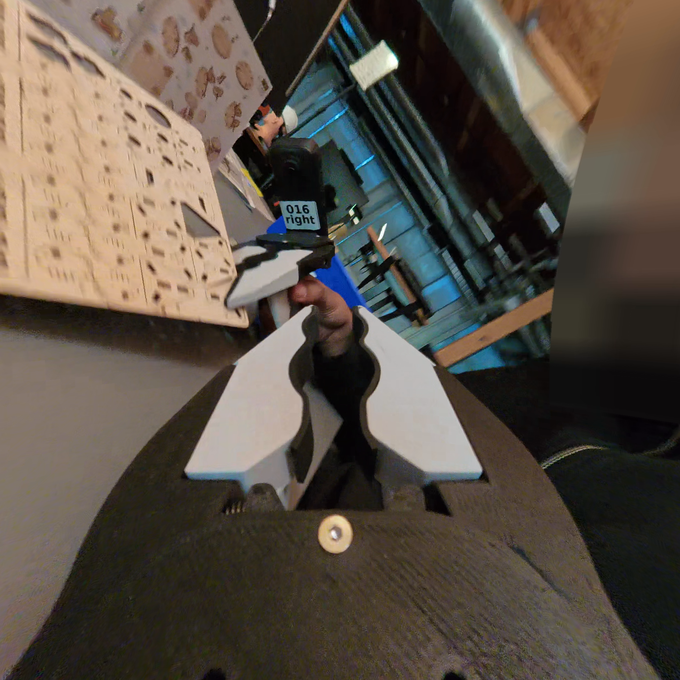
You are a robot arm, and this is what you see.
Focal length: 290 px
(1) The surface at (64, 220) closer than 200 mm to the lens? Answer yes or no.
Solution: Yes.
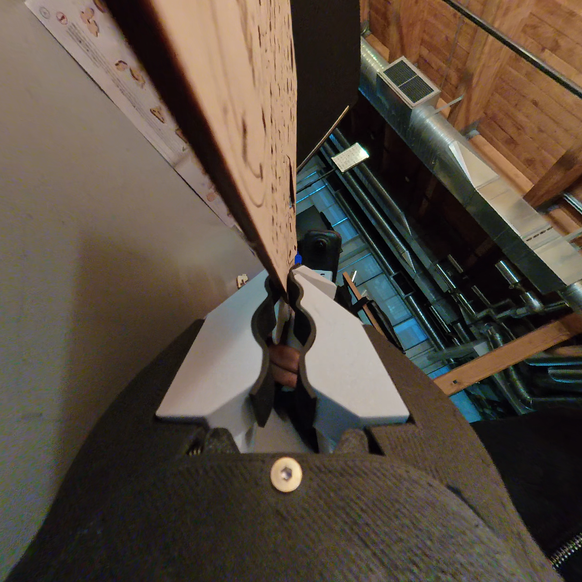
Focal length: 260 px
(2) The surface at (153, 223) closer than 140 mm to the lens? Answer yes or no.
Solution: No.
